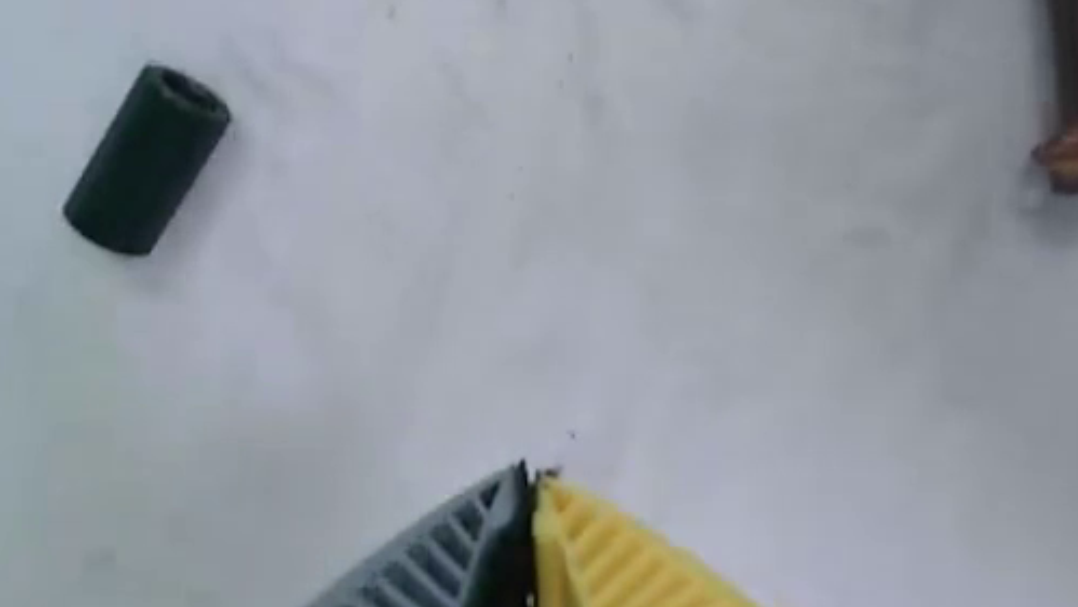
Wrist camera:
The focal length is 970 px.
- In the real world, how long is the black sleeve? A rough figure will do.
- 4 cm.
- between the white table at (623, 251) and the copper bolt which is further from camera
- The white table.
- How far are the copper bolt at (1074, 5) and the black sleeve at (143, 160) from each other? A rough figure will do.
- 19 cm.
